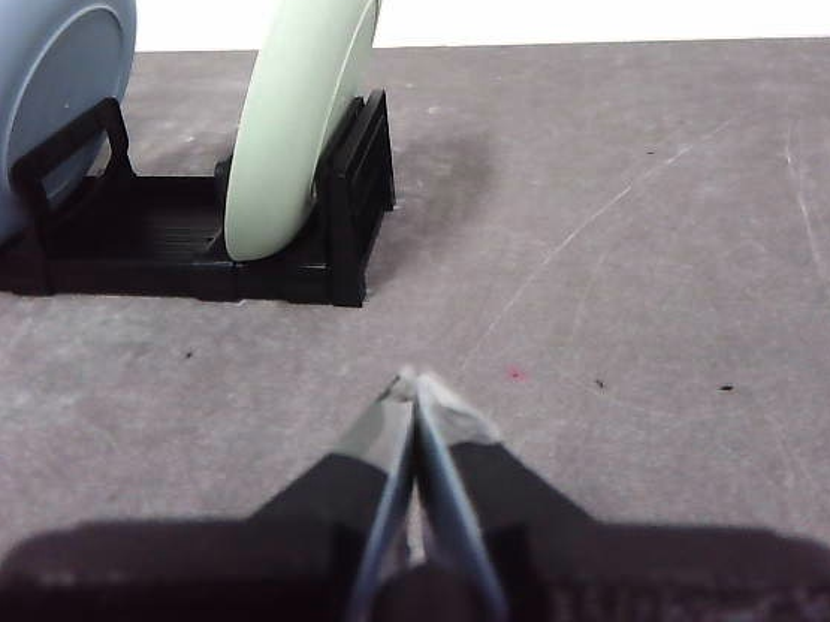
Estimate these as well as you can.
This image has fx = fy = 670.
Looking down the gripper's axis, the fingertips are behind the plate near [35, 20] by 22 centimetres.
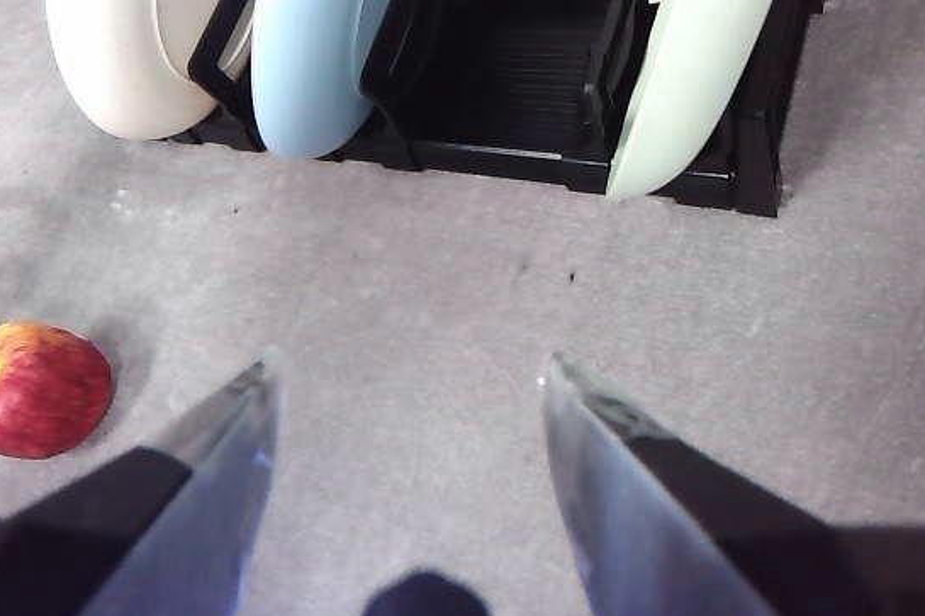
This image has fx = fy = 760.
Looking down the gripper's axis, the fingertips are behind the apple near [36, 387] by 22 centimetres.
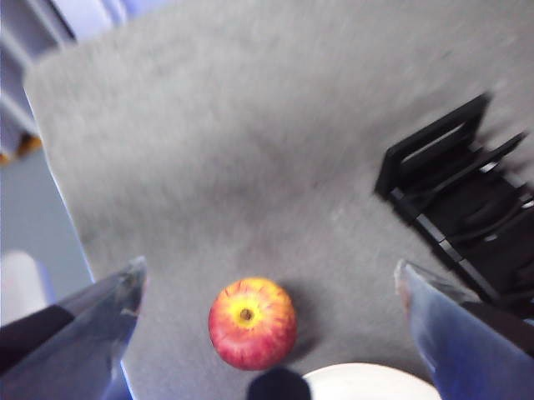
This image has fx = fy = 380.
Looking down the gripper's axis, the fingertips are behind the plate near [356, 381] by 11 centimetres.
